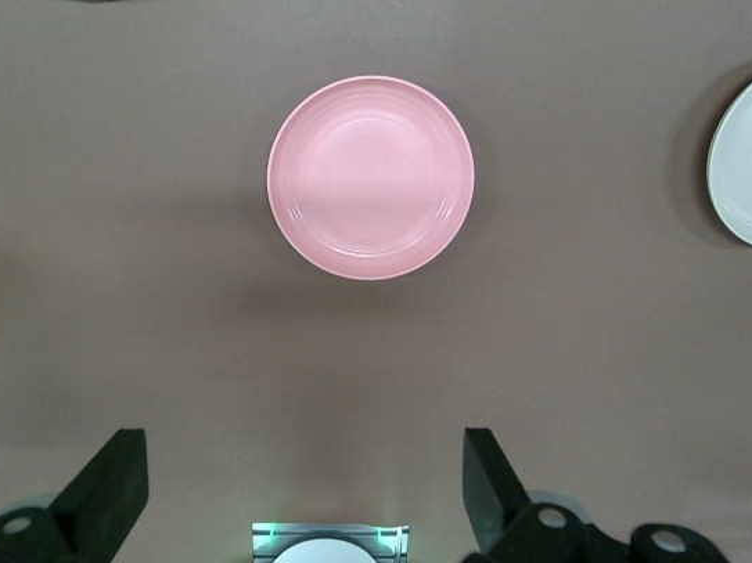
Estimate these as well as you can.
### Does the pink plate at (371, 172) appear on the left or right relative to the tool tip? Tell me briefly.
Right, as far as I can tell.

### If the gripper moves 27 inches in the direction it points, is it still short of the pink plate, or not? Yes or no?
No

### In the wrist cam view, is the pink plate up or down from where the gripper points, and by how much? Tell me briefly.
It's 3.7 inches up.

